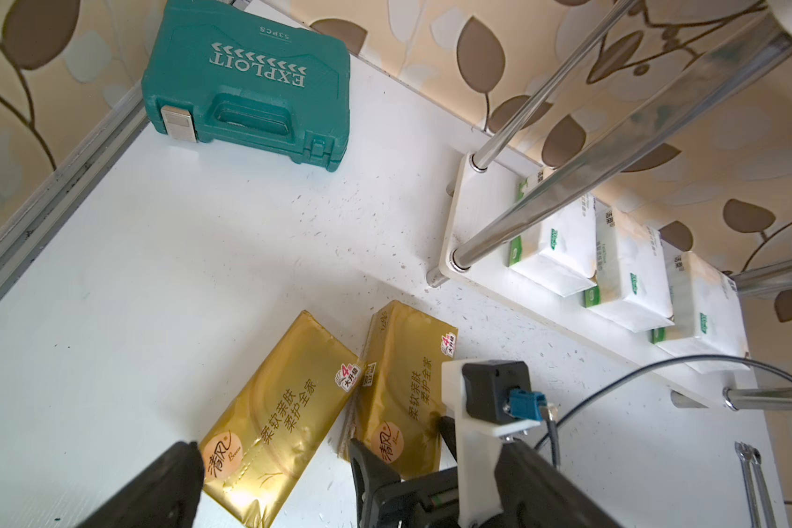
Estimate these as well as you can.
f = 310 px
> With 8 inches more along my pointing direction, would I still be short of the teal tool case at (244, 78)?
Yes.
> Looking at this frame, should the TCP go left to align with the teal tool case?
Yes.
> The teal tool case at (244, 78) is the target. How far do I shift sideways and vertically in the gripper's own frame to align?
5.2 inches to the left / 4.8 inches up.
